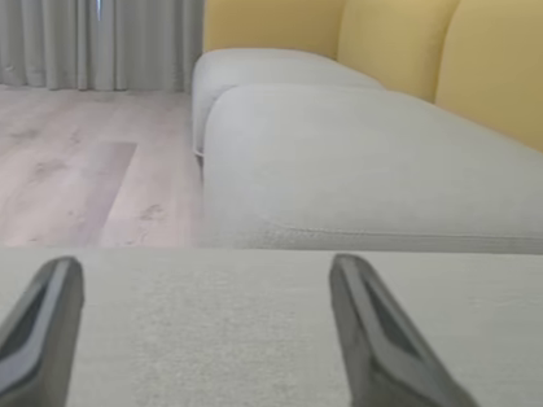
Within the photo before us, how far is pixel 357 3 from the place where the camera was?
2.581m

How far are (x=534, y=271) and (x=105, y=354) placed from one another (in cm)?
35.0

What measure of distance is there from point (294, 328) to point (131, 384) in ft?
0.364

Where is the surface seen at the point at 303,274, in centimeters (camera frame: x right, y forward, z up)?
(2.3, 47.2, -5.3)

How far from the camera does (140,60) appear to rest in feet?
11.985

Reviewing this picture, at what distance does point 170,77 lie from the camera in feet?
12.140

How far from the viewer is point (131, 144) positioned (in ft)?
7.975

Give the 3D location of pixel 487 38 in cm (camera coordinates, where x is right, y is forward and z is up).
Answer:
(48.4, 149.7, 37.2)

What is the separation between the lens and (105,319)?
14.92 inches

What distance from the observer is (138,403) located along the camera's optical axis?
30.4 cm

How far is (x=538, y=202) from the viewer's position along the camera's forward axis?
2.632 feet

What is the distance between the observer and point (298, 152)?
94.9 cm

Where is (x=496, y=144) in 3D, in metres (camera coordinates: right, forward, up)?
(0.382, 1.130, 0.100)

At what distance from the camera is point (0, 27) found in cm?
350.3

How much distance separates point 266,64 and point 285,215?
156.8 cm
